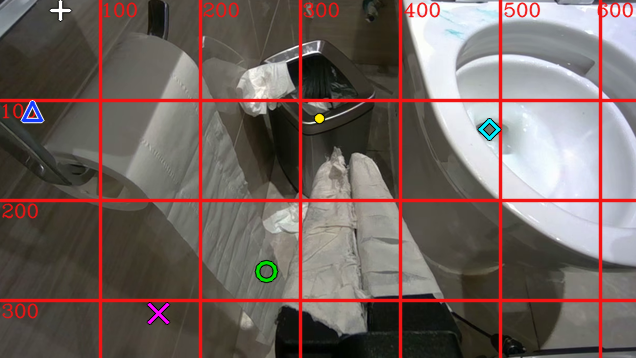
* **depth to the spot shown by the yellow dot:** 64.1 centimetres
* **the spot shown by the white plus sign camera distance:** 24.1 centimetres
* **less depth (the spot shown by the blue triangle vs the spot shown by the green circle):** the spot shown by the blue triangle
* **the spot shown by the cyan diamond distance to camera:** 69.8 centimetres
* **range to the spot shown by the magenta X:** 40.9 centimetres
